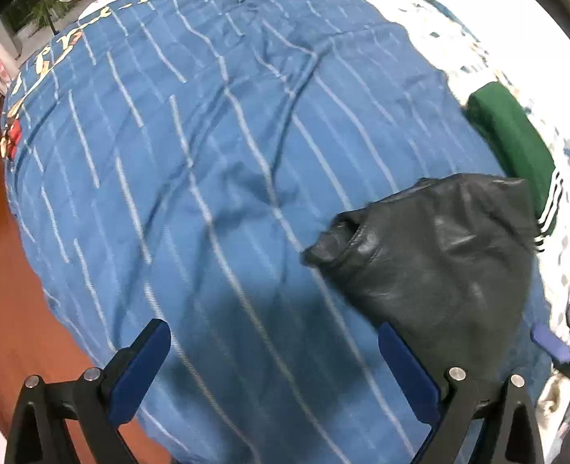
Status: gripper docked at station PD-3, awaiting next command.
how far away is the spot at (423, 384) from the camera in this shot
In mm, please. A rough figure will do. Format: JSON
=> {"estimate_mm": 61}
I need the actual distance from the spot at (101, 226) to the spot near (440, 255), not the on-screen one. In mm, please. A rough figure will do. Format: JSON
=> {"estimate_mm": 311}
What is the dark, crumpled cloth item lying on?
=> A blue striped bedspread
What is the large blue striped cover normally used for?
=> It is normally used to cover a bed.
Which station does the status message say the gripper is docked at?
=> The gripper is docked at station PD-3.
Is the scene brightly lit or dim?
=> Bright
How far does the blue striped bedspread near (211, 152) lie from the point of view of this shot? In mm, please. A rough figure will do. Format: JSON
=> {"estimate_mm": 199}
